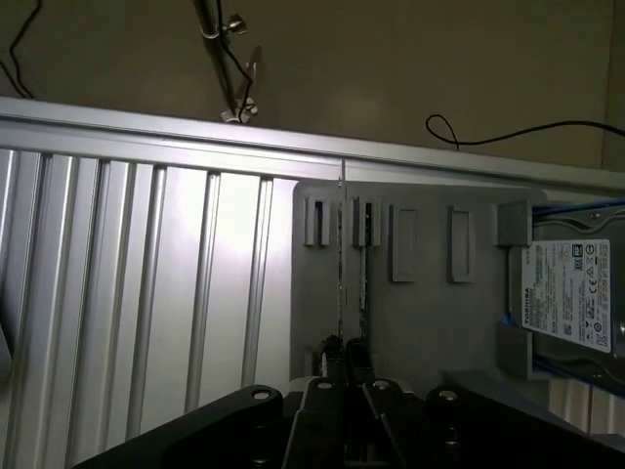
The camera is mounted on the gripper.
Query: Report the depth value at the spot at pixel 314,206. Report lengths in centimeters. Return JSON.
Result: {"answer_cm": 27.0}
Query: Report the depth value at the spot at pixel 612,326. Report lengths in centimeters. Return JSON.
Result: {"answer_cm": 19.8}
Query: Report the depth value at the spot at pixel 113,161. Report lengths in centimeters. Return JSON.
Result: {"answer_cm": 27.8}
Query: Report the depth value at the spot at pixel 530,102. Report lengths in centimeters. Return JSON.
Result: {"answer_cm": 121.3}
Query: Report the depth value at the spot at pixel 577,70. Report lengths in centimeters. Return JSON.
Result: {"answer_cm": 123.9}
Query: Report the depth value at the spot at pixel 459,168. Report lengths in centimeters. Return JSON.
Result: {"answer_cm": 30.9}
